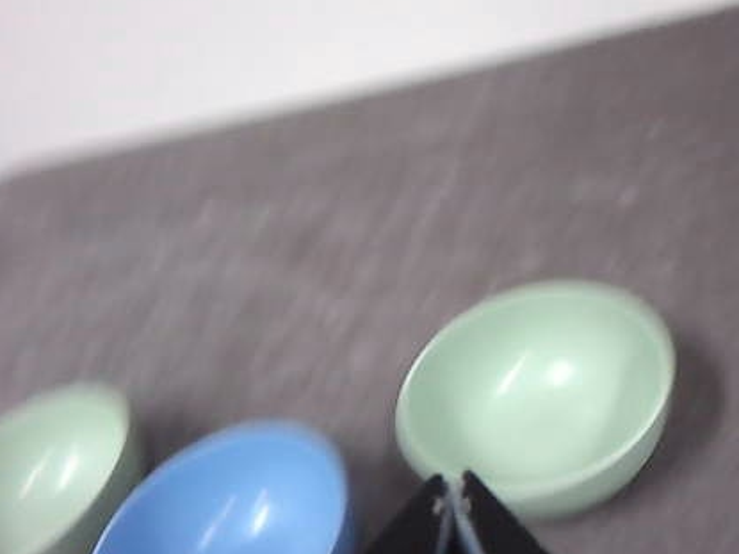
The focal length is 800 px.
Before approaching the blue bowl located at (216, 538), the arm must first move 5.1 in to the left and 7.4 in down.
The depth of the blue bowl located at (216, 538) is 17.3 in.
